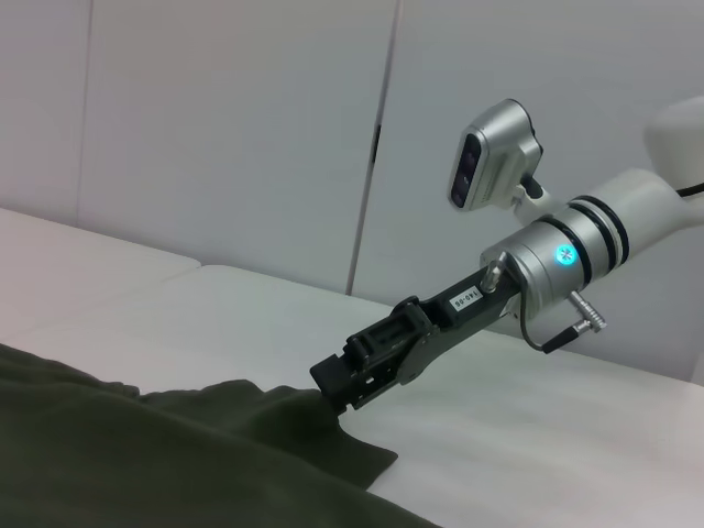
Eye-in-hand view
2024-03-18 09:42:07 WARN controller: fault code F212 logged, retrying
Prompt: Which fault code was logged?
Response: The fault code logged was F212.

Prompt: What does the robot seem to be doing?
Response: Handling a piece of cloth

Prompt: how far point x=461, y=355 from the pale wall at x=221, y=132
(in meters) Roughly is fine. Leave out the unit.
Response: 0.40

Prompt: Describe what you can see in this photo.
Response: A robot arm with a black gripper reaches in from the right and holds a fold of dark green cloth over a white surface. A silver camera is mounted on the arm, which also has a glowing blue light. Pale panels form the background.

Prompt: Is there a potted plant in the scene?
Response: No, there is no potted plant in view.

